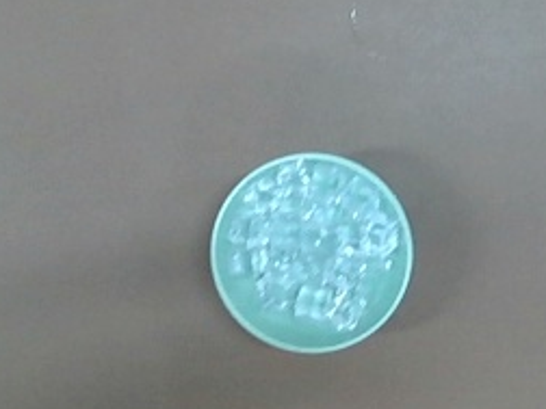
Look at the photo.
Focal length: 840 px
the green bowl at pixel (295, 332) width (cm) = 14
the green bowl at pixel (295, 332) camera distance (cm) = 58
